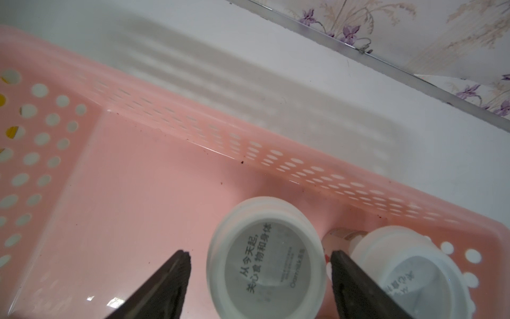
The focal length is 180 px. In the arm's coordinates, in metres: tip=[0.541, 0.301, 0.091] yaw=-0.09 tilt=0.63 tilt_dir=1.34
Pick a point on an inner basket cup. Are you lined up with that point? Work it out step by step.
Inner basket cup: at (264, 259)
Going straight down, the gripper lands at: (255, 259)
Error right in the image: about 0.005 m
Error up in the image: about 0.000 m
Image right, in the arm's axes = (cos(yaw), sin(yaw)) = (cos(-0.09), sin(-0.09)) = (0.996, -0.090)
Image up, in the arm's axes = (-sin(yaw), cos(yaw)) = (0.090, 0.996)
Move = error right * image right + error up * image up = 0.005 * (0.996, -0.090) + 0.000 * (0.090, 0.996) = (0.005, 0.000) m
Target = tip + move = (0.541, 0.301) + (0.005, 0.000) = (0.546, 0.301) m
Distance to move = sqrt(0.005^2 + 0.000^2) = 0.005 m
Lined up (within 0.02 m)? 0.005 < 0.02, so yes
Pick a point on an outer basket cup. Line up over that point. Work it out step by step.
Outer basket cup: at (408, 273)
Going straight down, the gripper lands at: (255, 259)
Error right in the image: about 0.091 m
Error up in the image: about -0.010 m
Image right, in the arm's axes = (cos(yaw), sin(yaw)) = (cos(-0.09), sin(-0.09)) = (0.996, -0.090)
Image up, in the arm's axes = (-sin(yaw), cos(yaw)) = (0.090, 0.996)
Move = error right * image right + error up * image up = 0.091 * (0.996, -0.090) + (-0.010) * (0.090, 0.996) = (0.090, -0.018) m
Target = tip + move = (0.541, 0.301) + (0.090, -0.018) = (0.631, 0.283) m
Distance to move = sqrt(0.090^2 + (-0.018)^2) = 0.092 m
Lined up already (within 0.02 m)? 0.092 >= 0.02, so no
